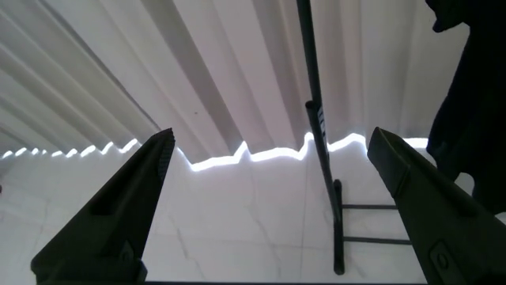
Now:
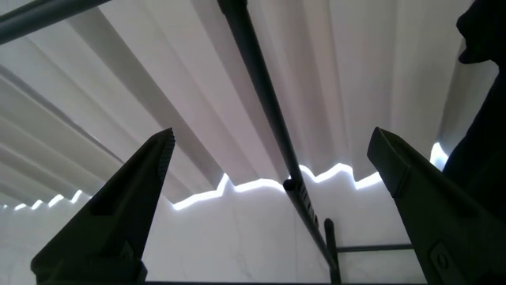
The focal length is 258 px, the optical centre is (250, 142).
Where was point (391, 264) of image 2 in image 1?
[393, 222]
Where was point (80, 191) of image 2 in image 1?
[111, 143]
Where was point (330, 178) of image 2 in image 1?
[343, 148]
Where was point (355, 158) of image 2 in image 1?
[369, 125]
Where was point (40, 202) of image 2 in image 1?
[74, 151]
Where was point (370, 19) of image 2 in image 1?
out of view
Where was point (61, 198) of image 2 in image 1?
[93, 149]
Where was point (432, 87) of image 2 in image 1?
[449, 55]
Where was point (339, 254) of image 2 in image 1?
[344, 210]
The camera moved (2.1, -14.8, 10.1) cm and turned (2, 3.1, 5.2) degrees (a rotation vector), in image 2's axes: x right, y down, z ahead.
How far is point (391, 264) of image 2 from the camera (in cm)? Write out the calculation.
Same point in image 1: (393, 222)
Lens distortion: small
Corrected for the turn = (393, 222) rotated by (-2, -3.1, -5.2) degrees = (384, 217)
Disparity in y = 217 - 264 = -47 px
Pixels from centre = 217 - 142 = 75 px
Depth = (focal length * move down - pixels from centre * move ahead) / disparity = (258 * (-14.8) - 75 * 10.1) / (-47) = (-3818.4 - 757.5) / (-47) = -4575.9 / (-47) = 97.4 cm
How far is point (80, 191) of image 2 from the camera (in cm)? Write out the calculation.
Same point in image 1: (111, 143)
Lens distortion: small
Corrected for the turn = (111, 143) rotated by (-2, -3.1, -5.2) degrees = (93, 166)
Disparity in y = 166 - 191 = -25 px
Pixels from centre = 166 - 142 = 24 px
Depth = (focal length * move down - pixels from centre * move ahead) / disparity = (258 * (-14.8) - 24 * 10.1) / (-25) = (-3818.4 - 242.4) / (-25) = -4060.8 / (-25) = 162.4 cm
